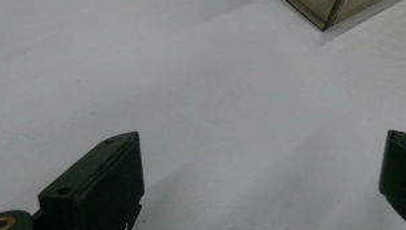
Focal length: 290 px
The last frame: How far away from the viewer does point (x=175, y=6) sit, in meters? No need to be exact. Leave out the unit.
0.19
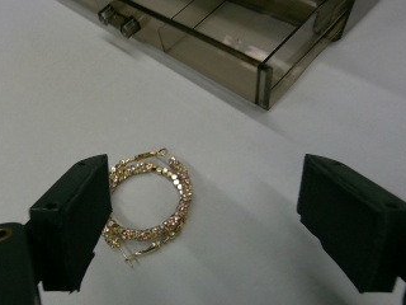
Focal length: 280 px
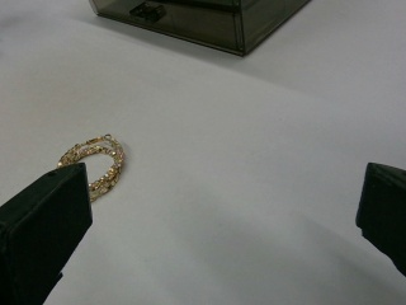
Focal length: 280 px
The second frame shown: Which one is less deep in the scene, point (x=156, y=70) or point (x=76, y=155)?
point (x=76, y=155)
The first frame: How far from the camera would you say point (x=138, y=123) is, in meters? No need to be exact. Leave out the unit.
0.14
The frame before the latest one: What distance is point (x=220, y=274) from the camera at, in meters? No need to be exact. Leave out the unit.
0.11
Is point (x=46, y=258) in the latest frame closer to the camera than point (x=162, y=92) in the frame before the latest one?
Yes.
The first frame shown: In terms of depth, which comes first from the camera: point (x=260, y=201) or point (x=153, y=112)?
point (x=260, y=201)
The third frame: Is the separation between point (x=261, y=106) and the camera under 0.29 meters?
Yes.
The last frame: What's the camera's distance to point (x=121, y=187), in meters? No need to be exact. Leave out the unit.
0.16
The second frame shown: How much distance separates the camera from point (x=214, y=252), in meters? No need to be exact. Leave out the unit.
0.12
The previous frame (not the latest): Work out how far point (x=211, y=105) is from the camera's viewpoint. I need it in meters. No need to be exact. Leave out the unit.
0.15
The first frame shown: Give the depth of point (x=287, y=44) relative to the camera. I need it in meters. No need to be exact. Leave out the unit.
0.17
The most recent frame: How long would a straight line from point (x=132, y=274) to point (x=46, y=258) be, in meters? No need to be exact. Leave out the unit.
0.07
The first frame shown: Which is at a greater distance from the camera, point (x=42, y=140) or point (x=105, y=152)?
point (x=42, y=140)
